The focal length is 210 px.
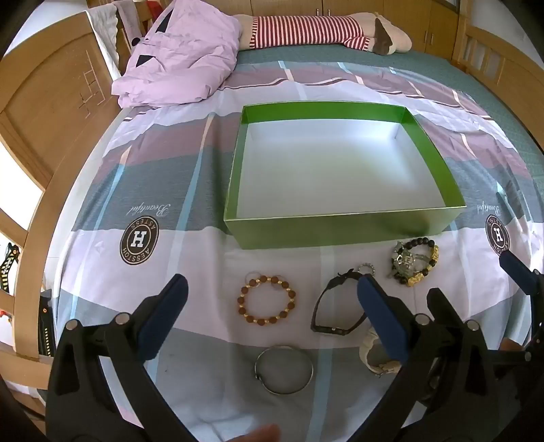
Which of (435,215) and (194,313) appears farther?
(194,313)

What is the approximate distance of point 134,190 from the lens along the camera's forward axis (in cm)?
32.5

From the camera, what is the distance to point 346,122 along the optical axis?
308 mm

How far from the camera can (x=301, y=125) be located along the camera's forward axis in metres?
0.318

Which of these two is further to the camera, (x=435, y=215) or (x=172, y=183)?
(x=172, y=183)

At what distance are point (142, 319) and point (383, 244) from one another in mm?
252

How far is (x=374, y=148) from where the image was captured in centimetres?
31.4

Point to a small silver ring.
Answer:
(366, 268)

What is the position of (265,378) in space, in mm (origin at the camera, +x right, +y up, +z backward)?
(-6, -168, -170)

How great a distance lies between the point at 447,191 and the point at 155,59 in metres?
0.743

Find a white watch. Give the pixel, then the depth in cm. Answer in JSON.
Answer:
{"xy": [374, 356], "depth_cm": 16.7}

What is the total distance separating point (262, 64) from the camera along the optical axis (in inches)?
21.78

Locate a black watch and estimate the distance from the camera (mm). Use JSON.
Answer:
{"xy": [335, 330], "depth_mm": 189}

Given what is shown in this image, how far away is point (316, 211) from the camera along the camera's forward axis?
0.867 ft

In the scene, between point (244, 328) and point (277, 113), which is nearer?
point (244, 328)

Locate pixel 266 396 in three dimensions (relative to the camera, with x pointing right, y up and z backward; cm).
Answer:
(-0.5, -18.6, -15.8)

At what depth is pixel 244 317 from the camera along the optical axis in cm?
20.7

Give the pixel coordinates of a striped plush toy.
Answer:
[323,30]

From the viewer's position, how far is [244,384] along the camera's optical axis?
166 millimetres

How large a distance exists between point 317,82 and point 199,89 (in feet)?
0.974

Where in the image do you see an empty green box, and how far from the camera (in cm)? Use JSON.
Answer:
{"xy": [340, 231], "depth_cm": 20.7}

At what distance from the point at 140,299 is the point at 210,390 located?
0.147 m

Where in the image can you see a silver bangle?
(284, 369)
